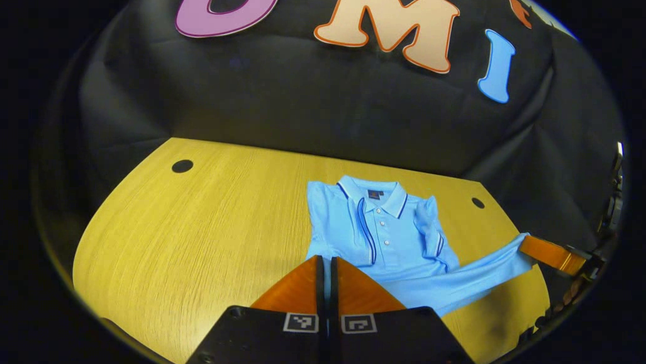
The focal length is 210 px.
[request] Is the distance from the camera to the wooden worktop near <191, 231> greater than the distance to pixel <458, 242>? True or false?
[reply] False.
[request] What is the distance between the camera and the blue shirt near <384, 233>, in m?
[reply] Looks like 0.319 meters.
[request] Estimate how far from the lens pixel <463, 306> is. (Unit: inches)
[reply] Close to 7.1 inches.
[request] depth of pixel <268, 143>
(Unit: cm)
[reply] It's 47.6 centimeters away.
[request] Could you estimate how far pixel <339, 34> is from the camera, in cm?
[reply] That's 29.8 centimeters.
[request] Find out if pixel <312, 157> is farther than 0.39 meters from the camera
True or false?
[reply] True.
